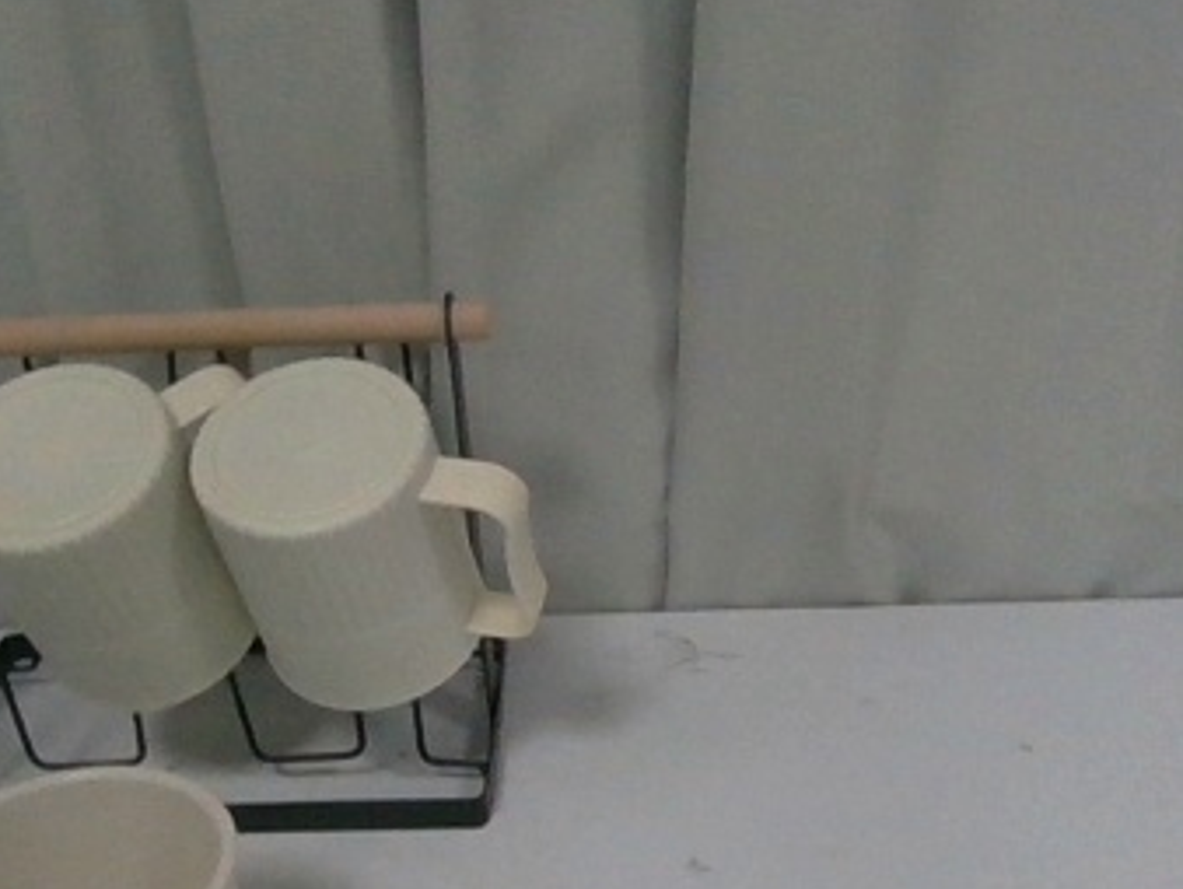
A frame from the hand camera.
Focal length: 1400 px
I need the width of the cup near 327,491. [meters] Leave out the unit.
0.089
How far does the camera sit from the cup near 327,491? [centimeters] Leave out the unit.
41.3
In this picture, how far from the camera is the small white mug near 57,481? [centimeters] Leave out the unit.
41.7
